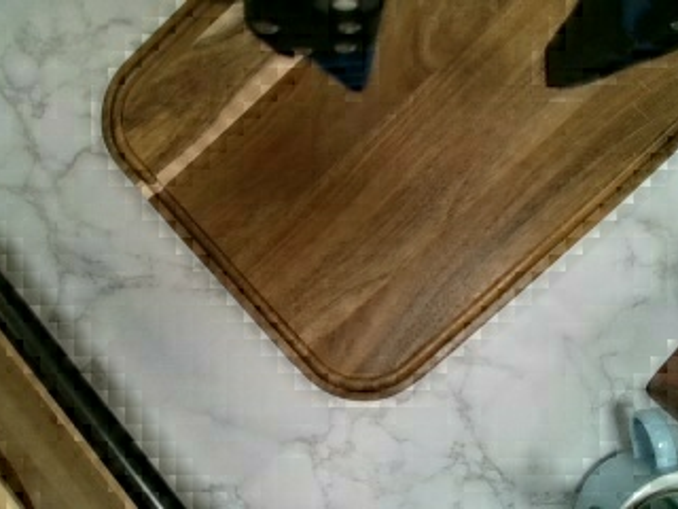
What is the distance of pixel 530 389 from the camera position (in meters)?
0.454

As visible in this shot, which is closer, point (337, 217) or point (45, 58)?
point (337, 217)

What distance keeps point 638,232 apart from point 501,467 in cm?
18.8

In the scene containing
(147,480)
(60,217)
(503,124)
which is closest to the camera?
(147,480)

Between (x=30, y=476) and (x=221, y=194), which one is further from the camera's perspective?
(x=221, y=194)

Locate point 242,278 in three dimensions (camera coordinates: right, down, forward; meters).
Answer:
(-0.068, 0.017, 0.463)

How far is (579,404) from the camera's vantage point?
451 mm

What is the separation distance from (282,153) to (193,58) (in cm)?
9.8

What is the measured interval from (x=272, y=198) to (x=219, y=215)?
40 millimetres

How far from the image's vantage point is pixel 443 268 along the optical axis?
0.450 metres

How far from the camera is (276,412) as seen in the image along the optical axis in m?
0.467

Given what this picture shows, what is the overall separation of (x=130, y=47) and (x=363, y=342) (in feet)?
0.916

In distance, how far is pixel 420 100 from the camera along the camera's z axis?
17.98 inches

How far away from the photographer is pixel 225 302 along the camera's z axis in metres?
0.474

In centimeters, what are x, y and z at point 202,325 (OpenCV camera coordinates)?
(-9.9, 5.2, 47.5)

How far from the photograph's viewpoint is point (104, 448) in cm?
38.4

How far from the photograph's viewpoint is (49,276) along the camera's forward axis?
1.600 feet

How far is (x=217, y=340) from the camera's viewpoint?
47.3 cm

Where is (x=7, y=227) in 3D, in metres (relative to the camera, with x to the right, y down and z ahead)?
(-0.251, -0.020, 0.493)

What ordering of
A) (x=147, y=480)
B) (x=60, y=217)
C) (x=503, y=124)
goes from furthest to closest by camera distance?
(x=60, y=217)
(x=503, y=124)
(x=147, y=480)

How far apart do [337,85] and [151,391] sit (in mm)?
258

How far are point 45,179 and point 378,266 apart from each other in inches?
10.23
